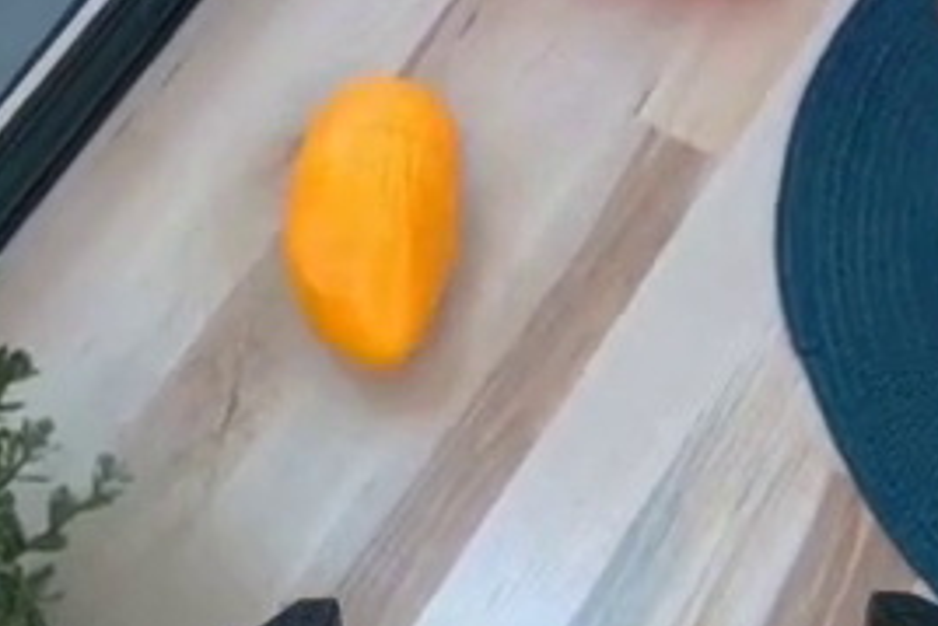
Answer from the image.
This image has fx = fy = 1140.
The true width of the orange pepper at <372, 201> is 6 centimetres.
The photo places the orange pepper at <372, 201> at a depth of 38 centimetres.
